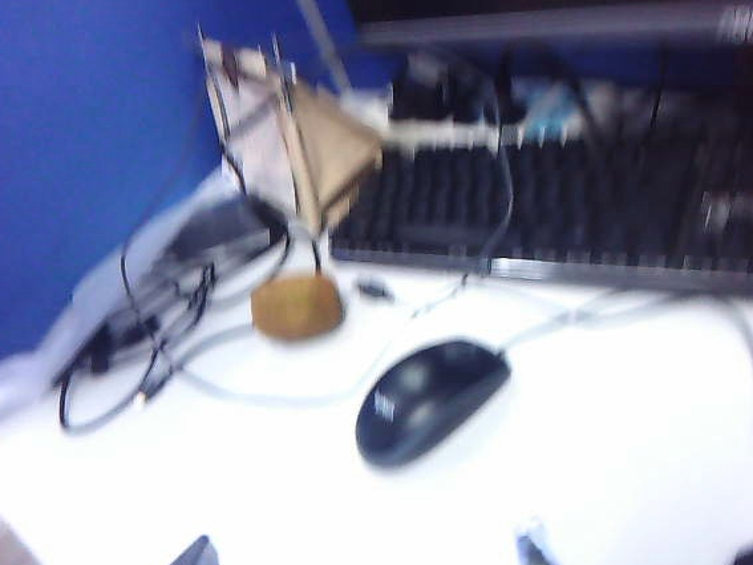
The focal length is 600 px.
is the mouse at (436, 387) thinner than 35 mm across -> Nope
